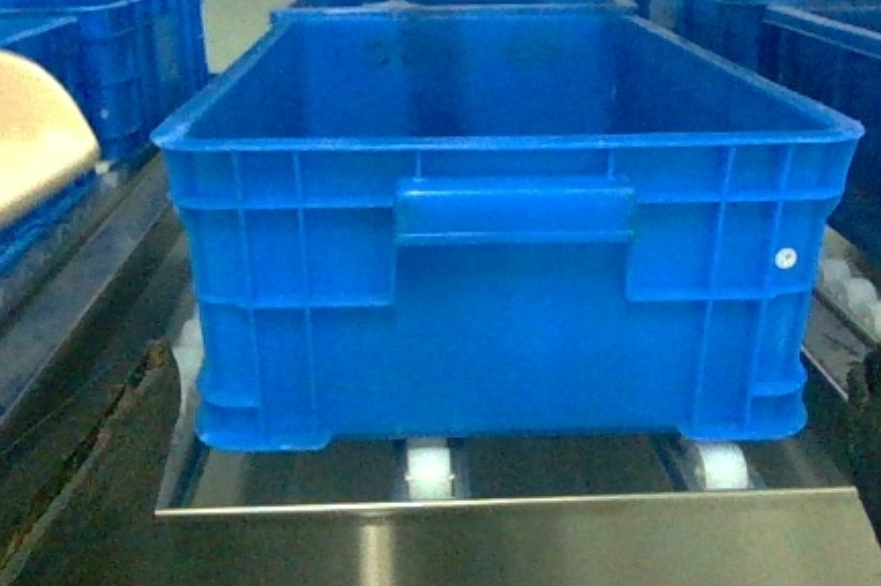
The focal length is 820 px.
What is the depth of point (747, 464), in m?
0.41
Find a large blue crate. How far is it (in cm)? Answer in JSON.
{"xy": [487, 220], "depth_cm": 34.6}
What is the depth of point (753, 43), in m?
0.80
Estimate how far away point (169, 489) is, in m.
0.40
